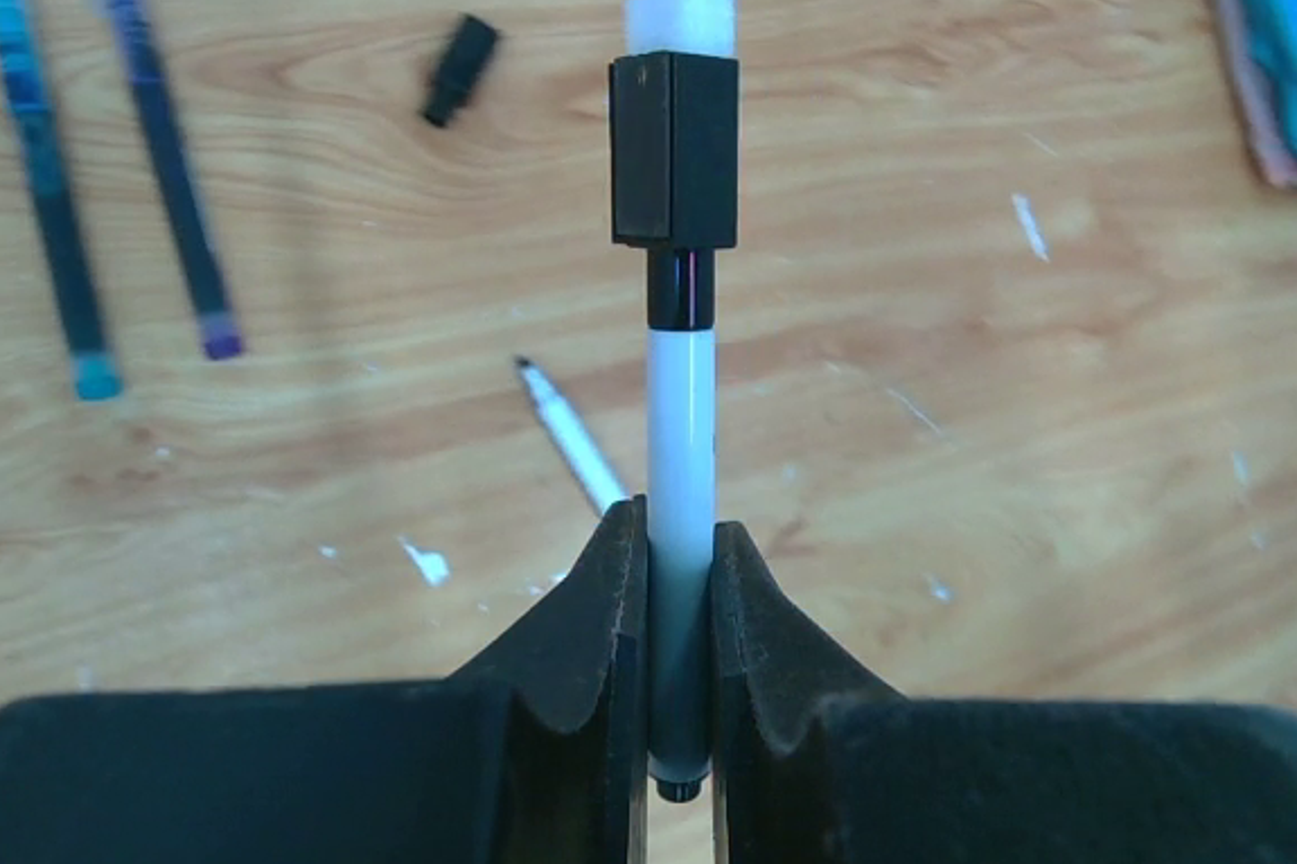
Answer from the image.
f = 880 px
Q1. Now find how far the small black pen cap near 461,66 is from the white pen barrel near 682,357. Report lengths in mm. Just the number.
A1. 190

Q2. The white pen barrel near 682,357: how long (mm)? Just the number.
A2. 59

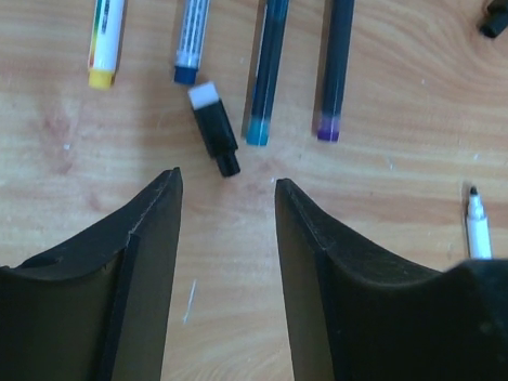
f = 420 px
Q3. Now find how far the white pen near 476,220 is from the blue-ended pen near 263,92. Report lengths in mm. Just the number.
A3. 127

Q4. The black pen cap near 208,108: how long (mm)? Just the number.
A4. 41

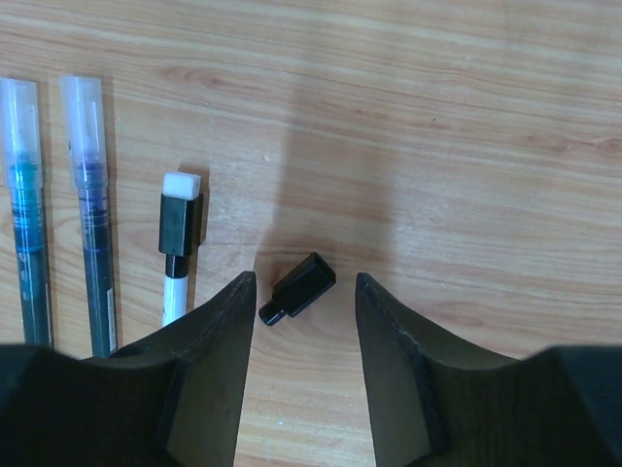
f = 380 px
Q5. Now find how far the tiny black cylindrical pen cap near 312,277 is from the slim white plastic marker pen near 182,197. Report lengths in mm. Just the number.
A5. 57

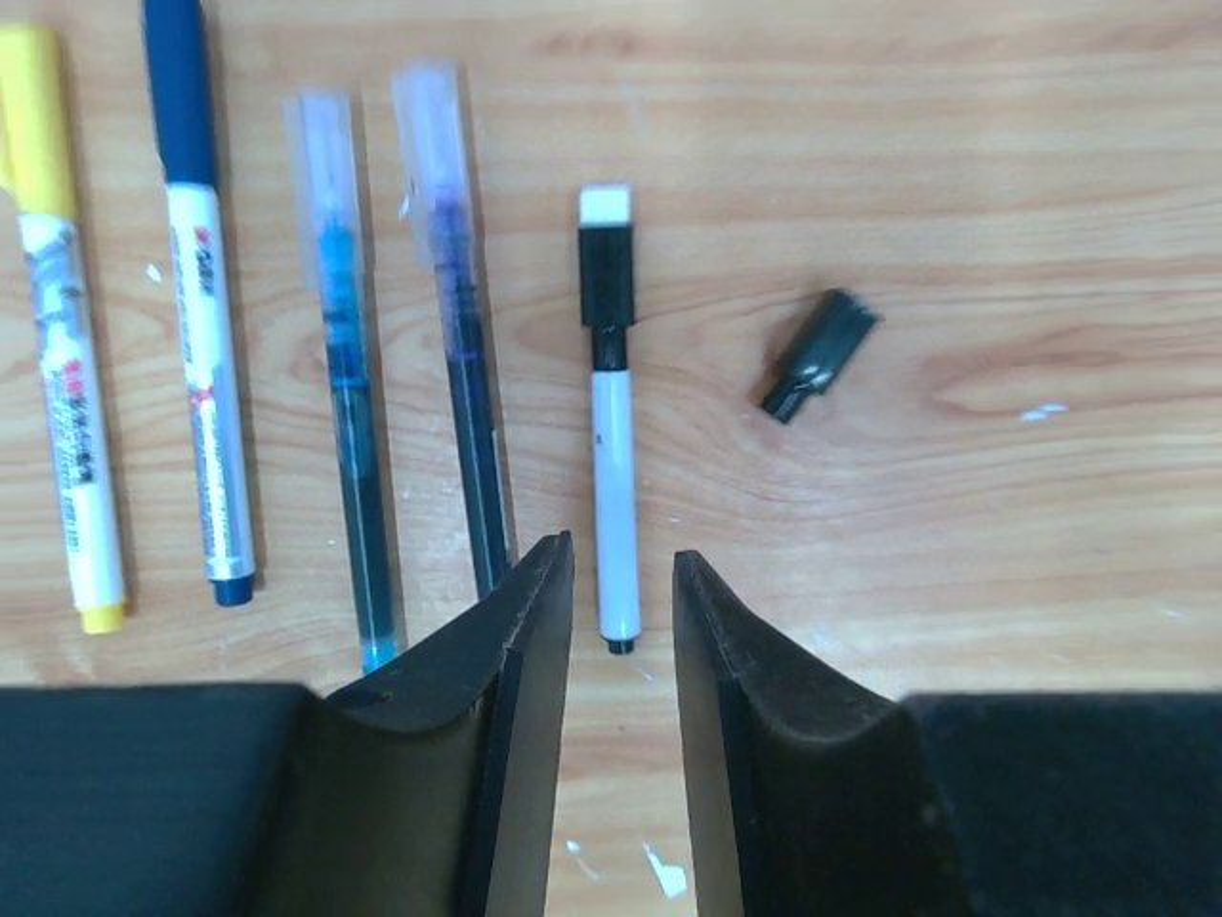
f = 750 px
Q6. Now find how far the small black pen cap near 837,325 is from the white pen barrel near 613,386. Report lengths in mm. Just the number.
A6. 53

